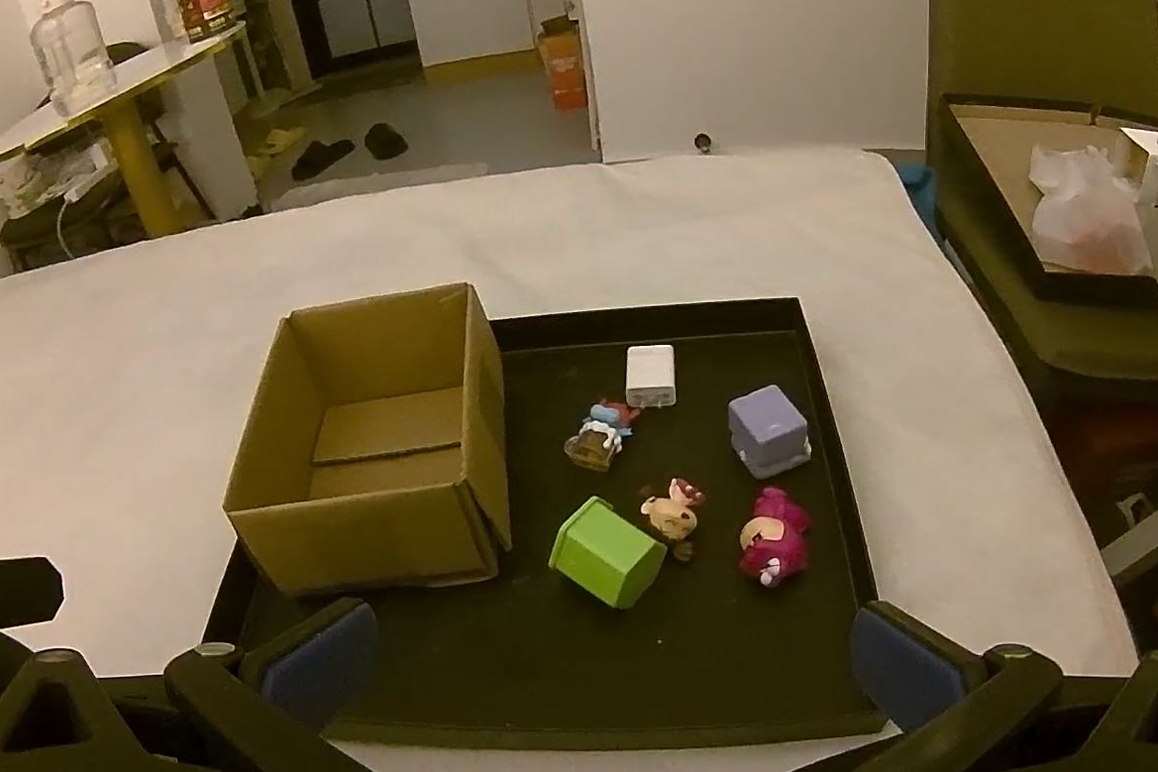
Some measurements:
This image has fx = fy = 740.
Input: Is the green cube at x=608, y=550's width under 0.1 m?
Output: yes
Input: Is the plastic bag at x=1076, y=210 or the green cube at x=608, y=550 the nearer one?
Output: the green cube
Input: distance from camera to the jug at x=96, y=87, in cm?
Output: 81 cm
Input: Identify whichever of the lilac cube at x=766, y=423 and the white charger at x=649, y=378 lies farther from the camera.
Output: the white charger
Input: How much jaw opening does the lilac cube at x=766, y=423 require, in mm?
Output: 50 mm
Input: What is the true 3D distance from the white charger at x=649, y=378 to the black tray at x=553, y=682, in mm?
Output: 232 mm
